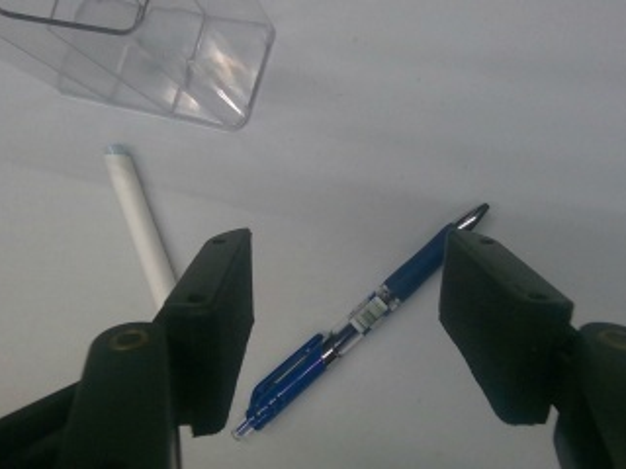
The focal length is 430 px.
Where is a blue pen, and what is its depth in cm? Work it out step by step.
Location: (280, 385)
Opposite edges: (235, 428), (485, 206)
Size in the image = √((485 - 235)² + (428 - 206)²) = 334 px
Actual size ≈ 14.7 cm
Distance from the camera = focal length × actual size / size in the image = 430 × 14.7 / 334 = 18.9 cm
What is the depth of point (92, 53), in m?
0.167
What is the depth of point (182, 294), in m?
0.074
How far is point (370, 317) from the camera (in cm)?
17.9
